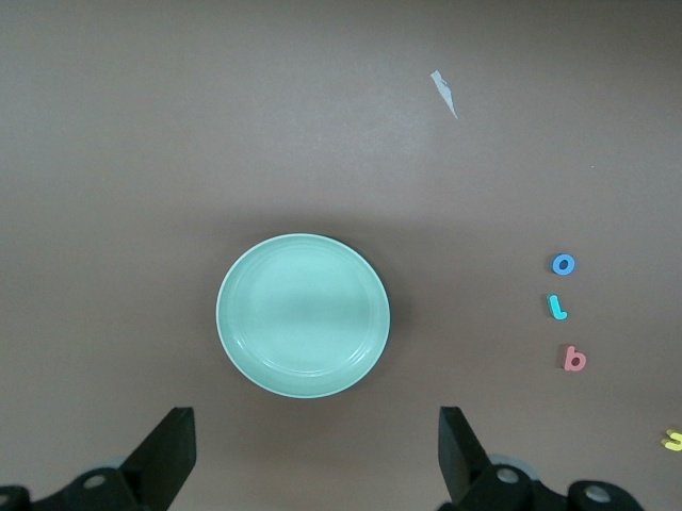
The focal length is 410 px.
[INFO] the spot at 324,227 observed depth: 18.7 inches.
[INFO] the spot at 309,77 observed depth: 17.4 inches.
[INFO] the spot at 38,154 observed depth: 18.3 inches.
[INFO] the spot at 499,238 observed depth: 18.6 inches.
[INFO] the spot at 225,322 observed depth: 18.9 inches.
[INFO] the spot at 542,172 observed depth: 18.0 inches.
